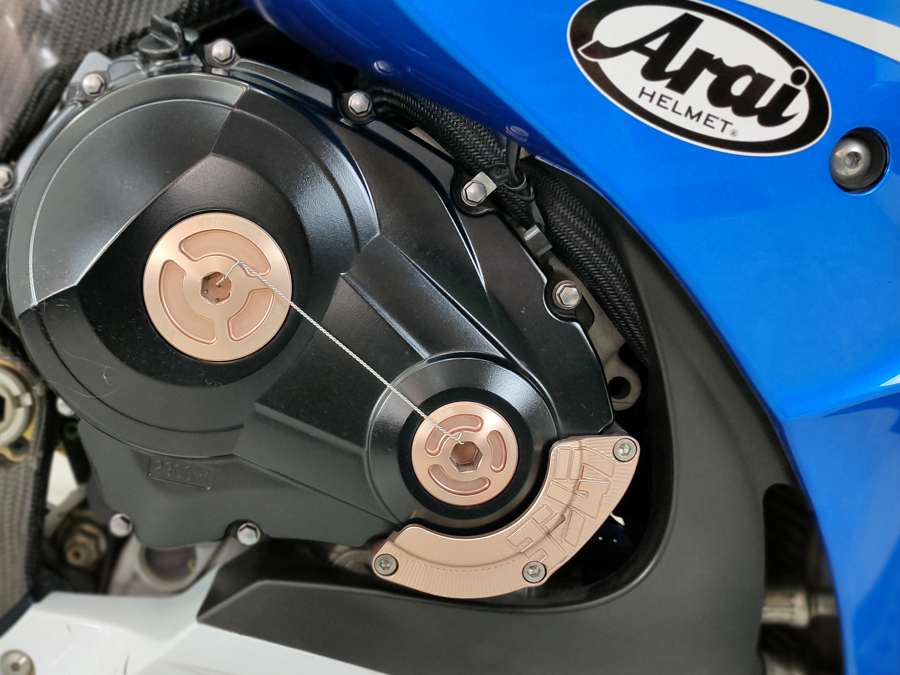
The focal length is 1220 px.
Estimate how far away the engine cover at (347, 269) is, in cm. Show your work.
Endpoints: (20, 334), (584, 334)
Physical span ≈ 23.9 cm
Apparent span = 584 - 20 = 564 px
Depth = focal length · physical span / apparent span = 1220 · 23.9 / 564 = 51.7 cm
